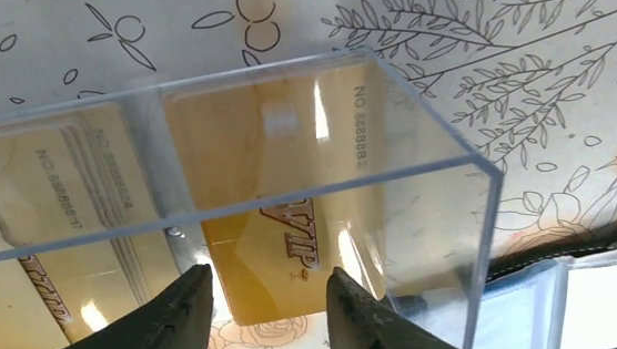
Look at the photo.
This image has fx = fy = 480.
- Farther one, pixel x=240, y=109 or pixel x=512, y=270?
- pixel x=512, y=270
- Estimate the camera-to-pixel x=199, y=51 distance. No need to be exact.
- ~123mm
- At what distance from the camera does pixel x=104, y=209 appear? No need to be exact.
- ~127mm
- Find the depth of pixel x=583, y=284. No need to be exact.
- ~188mm
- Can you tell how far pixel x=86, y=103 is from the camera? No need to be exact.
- ~124mm
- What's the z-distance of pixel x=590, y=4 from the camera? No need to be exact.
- ~136mm
